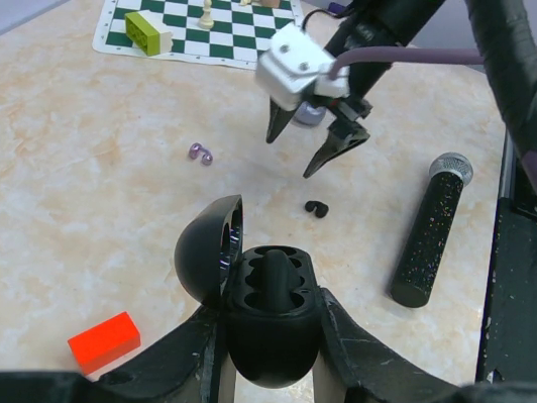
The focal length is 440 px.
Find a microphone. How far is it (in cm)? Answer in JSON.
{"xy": [451, 171], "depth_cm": 52.7}
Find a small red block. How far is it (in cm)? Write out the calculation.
Pixel: (109, 340)
Edge pixels: (97, 325), (113, 358)
Apparent span = √((113 - 97)² + (358 - 325)²) = 37 px
Real span ≈ 3.0 cm
Distance from the camera = focal length · real span / apparent span = 440 · 3.0 / 37 = 35.7 cm
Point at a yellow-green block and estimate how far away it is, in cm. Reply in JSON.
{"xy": [147, 32], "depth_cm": 60.5}
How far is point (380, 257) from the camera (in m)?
0.481
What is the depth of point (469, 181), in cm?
54.1
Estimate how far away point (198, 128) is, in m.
0.552
